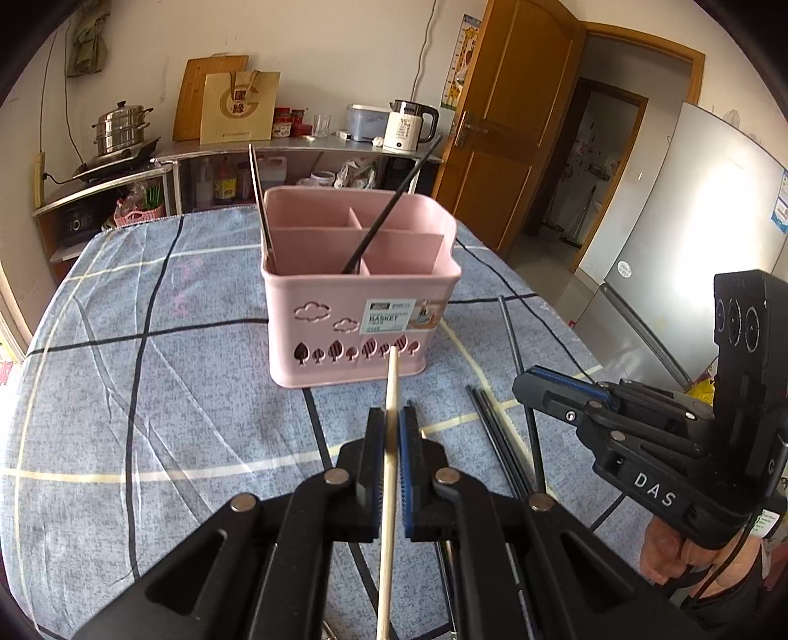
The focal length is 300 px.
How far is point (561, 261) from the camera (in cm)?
273.3
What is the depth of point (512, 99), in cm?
104.5
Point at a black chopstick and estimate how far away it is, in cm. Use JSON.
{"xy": [393, 201], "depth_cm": 21.3}
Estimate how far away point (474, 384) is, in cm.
29.1
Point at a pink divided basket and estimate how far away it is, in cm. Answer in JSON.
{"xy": [315, 339], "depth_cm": 22.6}
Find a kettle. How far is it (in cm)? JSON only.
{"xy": [409, 125], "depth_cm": 100.7}
